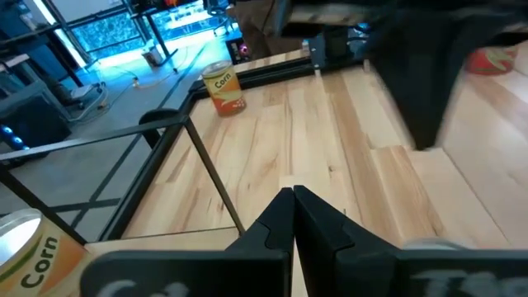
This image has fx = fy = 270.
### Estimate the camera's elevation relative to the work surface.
268 mm

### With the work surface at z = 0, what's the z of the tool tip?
185 mm

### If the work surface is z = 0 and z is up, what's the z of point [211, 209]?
0 mm

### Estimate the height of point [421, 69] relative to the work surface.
186 mm

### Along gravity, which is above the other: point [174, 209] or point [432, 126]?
point [432, 126]

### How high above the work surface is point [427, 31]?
205 mm

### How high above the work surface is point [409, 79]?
181 mm

